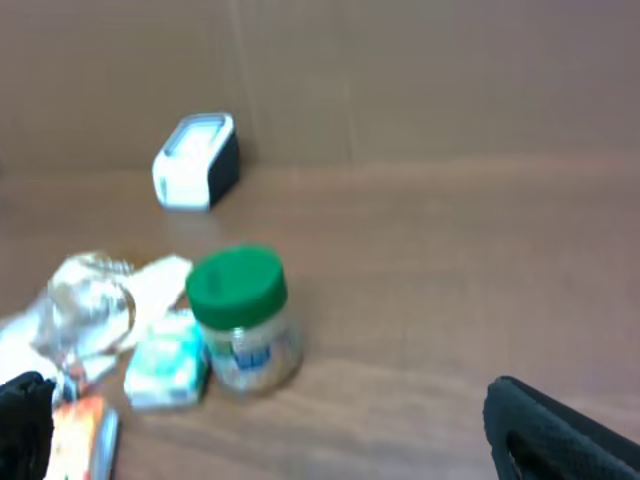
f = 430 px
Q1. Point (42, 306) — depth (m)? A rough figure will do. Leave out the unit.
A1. 0.35

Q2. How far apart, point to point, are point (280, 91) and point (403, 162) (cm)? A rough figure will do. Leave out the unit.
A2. 20

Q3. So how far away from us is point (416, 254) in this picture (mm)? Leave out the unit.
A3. 419

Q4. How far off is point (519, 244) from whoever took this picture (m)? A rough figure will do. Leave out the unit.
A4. 0.41

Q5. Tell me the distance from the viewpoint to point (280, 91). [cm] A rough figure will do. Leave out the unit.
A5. 61

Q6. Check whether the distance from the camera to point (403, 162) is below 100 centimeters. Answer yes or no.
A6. Yes.

